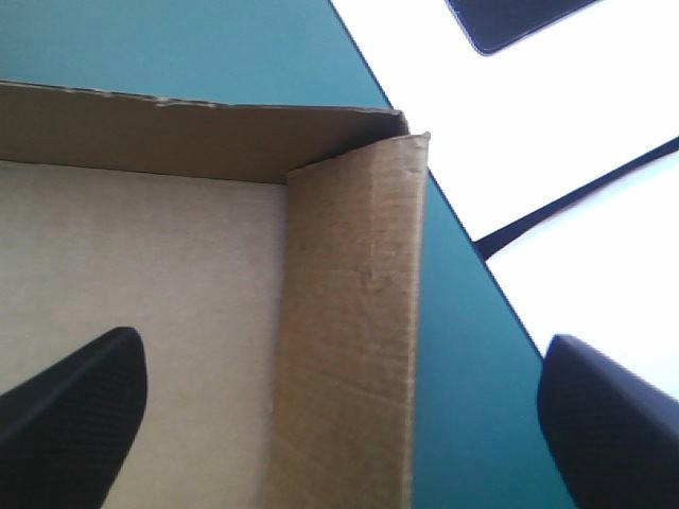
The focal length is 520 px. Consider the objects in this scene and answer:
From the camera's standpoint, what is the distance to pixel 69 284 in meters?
0.275

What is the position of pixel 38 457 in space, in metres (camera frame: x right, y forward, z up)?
(-0.046, 0.082, -0.035)

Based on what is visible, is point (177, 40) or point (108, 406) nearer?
point (108, 406)

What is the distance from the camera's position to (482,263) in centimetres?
29.2

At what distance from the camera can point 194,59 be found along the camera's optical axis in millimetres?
301

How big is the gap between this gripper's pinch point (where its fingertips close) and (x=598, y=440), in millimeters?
53

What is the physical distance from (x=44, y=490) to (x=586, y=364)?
0.098m

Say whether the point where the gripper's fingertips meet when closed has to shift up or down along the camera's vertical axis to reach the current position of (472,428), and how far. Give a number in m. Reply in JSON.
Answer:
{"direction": "down", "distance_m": 0.073}

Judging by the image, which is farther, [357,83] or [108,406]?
[357,83]

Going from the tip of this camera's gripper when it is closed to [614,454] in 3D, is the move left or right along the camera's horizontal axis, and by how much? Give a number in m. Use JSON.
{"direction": "right", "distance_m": 0.047}

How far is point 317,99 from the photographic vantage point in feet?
0.983

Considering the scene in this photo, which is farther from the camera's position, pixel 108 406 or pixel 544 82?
pixel 544 82

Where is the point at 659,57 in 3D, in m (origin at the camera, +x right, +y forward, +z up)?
(0.191, 0.314, 0.102)

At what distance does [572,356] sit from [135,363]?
0.302 ft

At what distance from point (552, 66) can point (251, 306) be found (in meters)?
0.222

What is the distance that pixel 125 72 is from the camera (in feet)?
0.977

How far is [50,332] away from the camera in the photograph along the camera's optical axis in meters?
0.272

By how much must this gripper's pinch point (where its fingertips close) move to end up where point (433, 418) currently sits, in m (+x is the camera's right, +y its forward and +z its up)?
(0.049, 0.154, -0.067)

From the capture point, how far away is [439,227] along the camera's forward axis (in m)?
0.292

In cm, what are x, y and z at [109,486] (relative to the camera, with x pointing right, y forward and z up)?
(-4.6, 10.7, -5.2)

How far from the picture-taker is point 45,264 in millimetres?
276

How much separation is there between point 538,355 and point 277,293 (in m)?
0.145

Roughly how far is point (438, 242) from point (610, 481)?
0.200m

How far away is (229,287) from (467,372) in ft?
0.442

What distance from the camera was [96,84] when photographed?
0.975 feet
